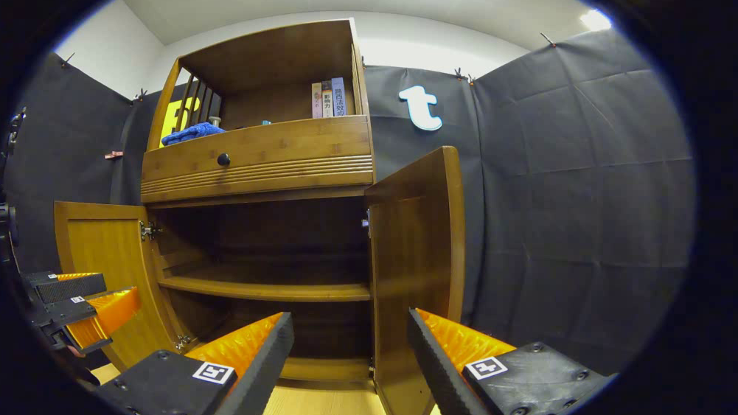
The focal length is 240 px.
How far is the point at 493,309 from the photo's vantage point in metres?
0.95

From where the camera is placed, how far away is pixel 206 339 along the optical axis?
1.670ft

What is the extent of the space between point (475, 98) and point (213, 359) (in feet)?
4.75

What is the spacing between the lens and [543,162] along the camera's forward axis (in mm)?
758

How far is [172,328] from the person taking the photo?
15.05 inches

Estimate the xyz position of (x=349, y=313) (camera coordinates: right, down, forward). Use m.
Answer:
(-0.064, 0.437, 0.774)

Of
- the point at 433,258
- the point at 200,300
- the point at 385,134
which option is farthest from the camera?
the point at 385,134

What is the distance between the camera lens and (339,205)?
32.45 inches

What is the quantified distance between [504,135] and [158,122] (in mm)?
1337

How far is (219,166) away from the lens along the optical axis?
0.39 metres

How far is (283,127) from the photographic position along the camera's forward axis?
41.3 centimetres

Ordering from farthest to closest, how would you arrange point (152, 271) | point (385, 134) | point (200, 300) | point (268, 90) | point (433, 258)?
1. point (385, 134)
2. point (268, 90)
3. point (200, 300)
4. point (152, 271)
5. point (433, 258)

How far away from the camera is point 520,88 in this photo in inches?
32.07

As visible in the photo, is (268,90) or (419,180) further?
(268,90)

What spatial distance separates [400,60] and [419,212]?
4.265 feet

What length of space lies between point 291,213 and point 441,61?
4.245ft

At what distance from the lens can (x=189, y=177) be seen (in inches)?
15.14

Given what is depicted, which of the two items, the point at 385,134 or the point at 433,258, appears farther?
the point at 385,134

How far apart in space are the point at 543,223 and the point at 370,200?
807mm

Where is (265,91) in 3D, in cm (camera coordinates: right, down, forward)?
(-40.8, -53.7, 78.0)

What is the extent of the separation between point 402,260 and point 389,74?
3.792ft

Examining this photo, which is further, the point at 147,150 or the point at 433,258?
the point at 147,150

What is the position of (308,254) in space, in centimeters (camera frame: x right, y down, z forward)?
(-21.3, 19.1, 80.1)
